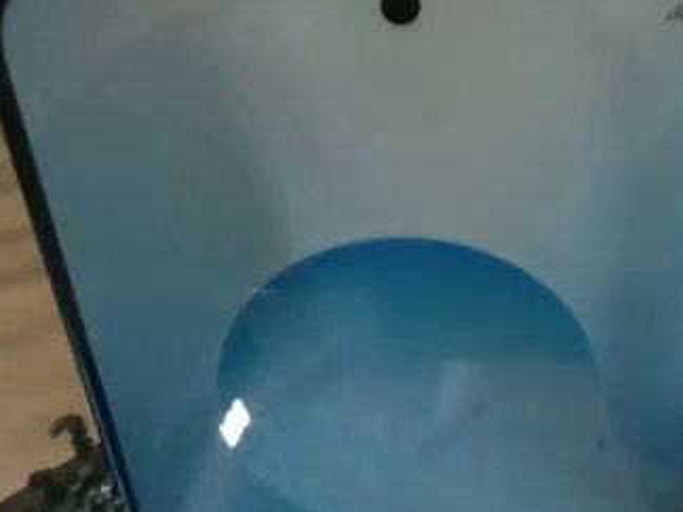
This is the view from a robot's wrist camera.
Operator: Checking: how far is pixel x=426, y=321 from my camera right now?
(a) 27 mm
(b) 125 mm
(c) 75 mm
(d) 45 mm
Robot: c
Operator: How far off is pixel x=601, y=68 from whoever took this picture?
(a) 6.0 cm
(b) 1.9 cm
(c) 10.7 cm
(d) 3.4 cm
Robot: a
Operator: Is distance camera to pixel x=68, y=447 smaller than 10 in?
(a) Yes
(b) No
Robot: a
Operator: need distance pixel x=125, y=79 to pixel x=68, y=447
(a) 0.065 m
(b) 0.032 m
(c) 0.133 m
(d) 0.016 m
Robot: c
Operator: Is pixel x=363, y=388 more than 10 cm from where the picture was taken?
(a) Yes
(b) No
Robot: b
